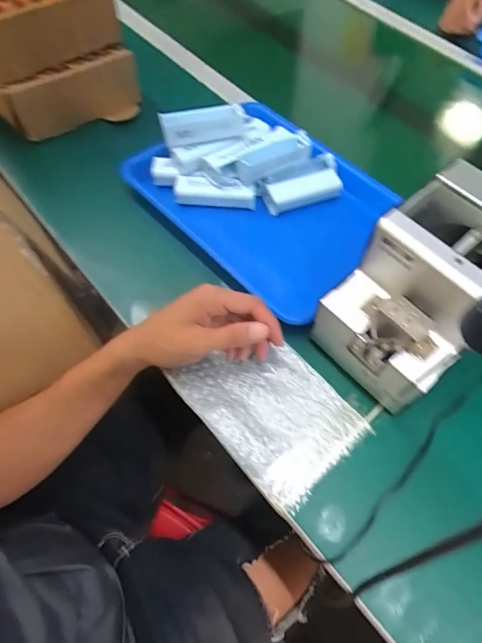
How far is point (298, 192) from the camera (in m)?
0.49
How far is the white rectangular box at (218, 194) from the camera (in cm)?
49.3
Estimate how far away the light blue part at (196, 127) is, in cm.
47.4
